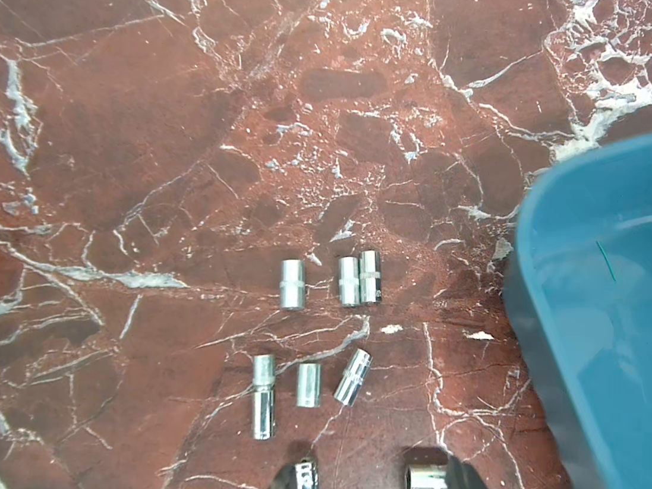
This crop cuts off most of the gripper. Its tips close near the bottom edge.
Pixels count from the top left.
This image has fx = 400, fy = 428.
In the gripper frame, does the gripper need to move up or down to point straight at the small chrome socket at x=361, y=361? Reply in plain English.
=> You'd move down.
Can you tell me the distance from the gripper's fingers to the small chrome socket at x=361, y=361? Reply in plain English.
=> That's about 0.106 meters.
